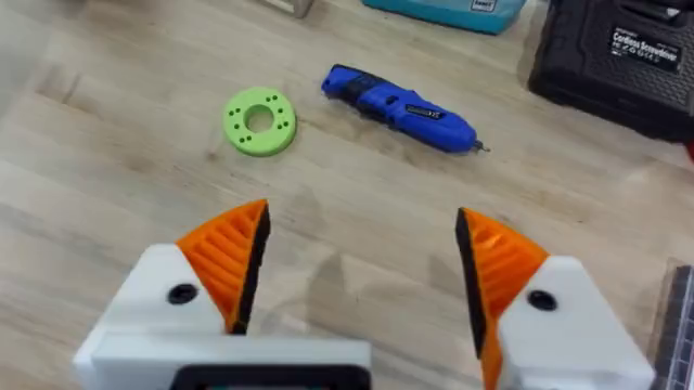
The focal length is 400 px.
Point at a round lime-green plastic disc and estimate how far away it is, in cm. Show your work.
Location: (261, 144)
Edges: (223, 121), (295, 121)
Span in the image = 295 − 223 = 72 px
True span ≈ 8.9 cm
Distance = focal length × true span / span in the image = 400 × 8.9 / 72 = 49.4 cm
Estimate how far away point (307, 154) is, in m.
0.510
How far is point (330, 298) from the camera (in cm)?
47.2
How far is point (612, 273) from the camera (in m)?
0.498
